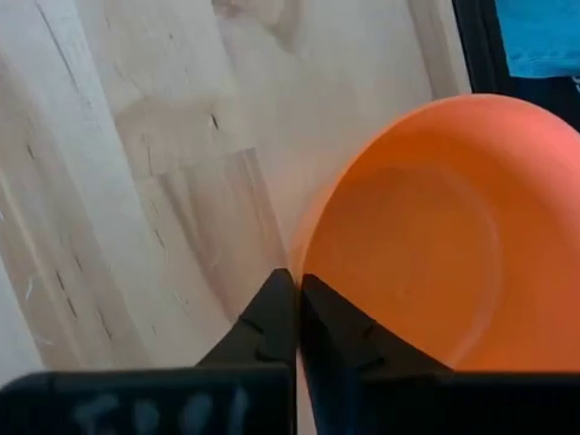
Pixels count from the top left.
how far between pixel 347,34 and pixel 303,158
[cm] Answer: 5.3 cm
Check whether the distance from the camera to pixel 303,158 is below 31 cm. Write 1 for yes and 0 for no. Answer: 1
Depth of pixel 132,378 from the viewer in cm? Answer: 3.4 cm
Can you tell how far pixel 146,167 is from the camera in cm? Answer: 13.3 cm
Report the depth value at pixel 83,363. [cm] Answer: 12.8 cm
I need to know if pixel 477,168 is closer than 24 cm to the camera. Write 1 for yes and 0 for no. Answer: 1
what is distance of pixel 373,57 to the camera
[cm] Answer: 16.0 cm
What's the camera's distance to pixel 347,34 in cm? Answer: 15.6 cm
